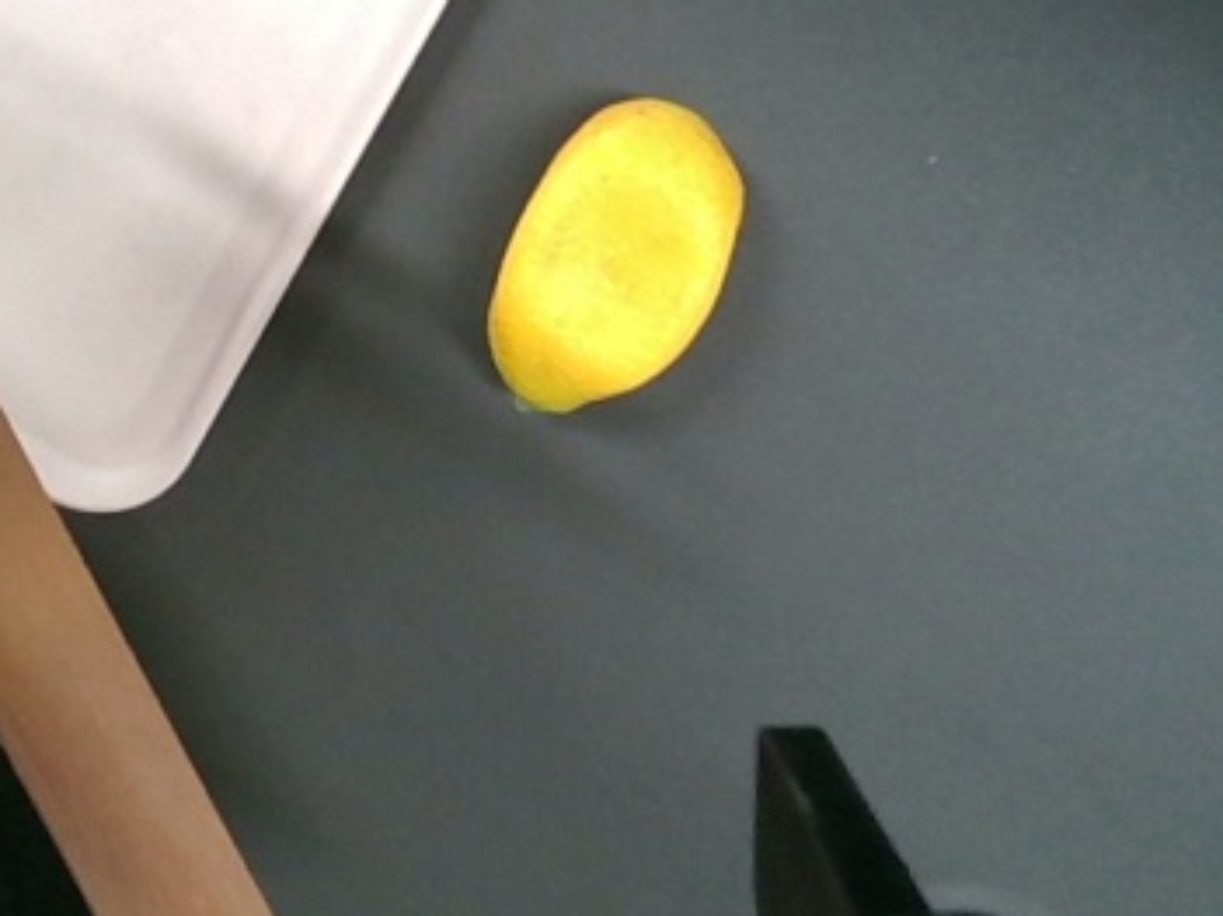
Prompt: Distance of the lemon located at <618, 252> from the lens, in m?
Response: Maybe 0.332 meters.

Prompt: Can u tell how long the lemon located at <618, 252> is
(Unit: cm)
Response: 8.4 centimeters or so.

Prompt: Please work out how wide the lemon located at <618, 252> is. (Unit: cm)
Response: Roughly 5.3 centimeters.

